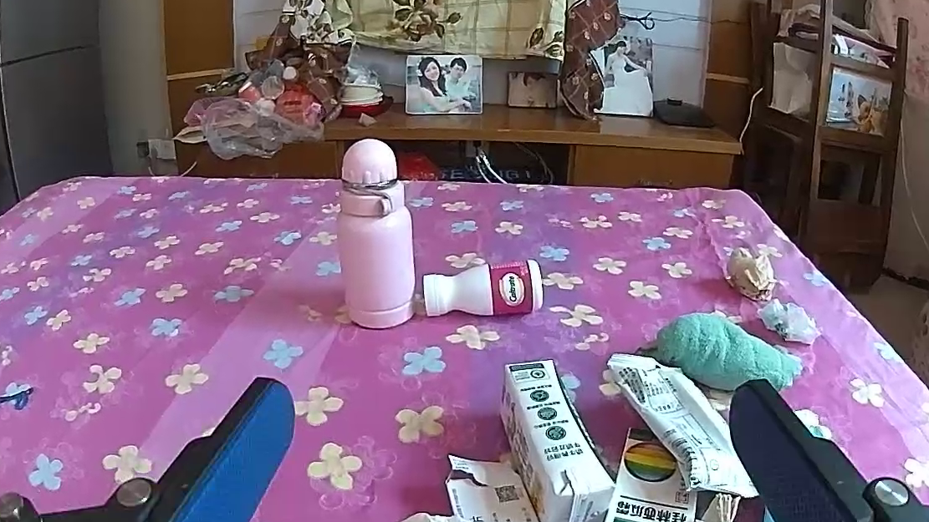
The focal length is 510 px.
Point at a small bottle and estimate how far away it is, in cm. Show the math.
Pixel: (483, 290)
Opposite edges: (423, 298), (541, 285)
Size in the image = √((541 - 423)² + (298 - 285)²) = 119 px
Physical size ≈ 11.0 cm
Depth = focal length · physical size / size in the image = 510 · 11.0 / 119 = 47.1 cm
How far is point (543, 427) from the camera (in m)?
0.288
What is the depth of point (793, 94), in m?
1.445
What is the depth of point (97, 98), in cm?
146.6
